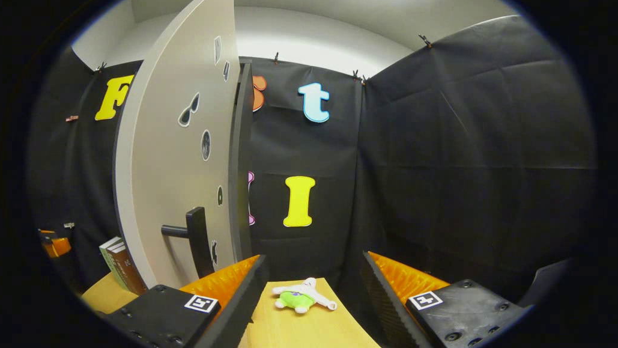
Camera-to-spot at pixel x=435, y=175 range? Roughly is fine.
Around 580 millimetres

If I'm looking through this camera, how far away is the plush toy @ x=302, y=296? Roughly is fine.
Around 544 millimetres

What's the depth to the spot at pixel x=328, y=294? Roughly is fine.
Around 668 millimetres

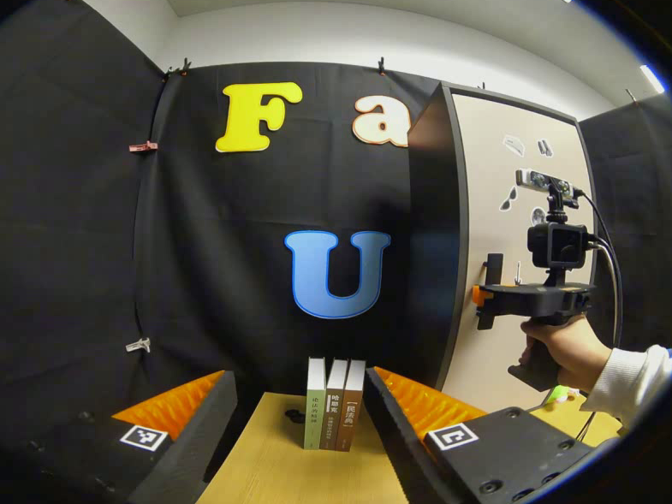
Camera-to-spot at pixel x=322, y=163 range? Roughly is fine.
Around 821 millimetres

If I'm looking through this camera, how far away is the spot at pixel x=360, y=68? Roughly is fine.
Around 820 millimetres

What's the depth to the spot at pixel x=107, y=192? Roughly is fine.
Around 528 millimetres

